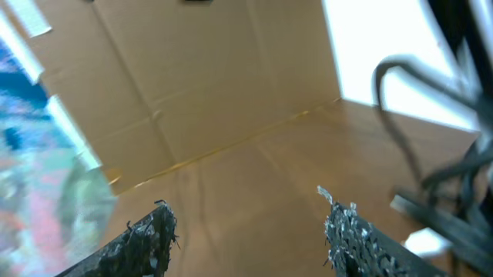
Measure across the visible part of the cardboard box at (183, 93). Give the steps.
Real span: about 86.6 cm
Opposite edges: (51, 93), (338, 93)
Span in pixels = 338 - 51 = 287 px
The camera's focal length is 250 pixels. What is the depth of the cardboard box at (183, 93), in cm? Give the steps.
Distance = focal length * real span / span in pixels = 250 * 86.6 / 287 = 75.4 cm
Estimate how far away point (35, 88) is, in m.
0.665
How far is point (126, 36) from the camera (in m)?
0.669
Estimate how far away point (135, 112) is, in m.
0.733
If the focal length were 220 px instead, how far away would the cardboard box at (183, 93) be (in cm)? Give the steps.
Distance = focal length * real span / span in pixels = 220 * 86.6 / 287 = 66.4 cm
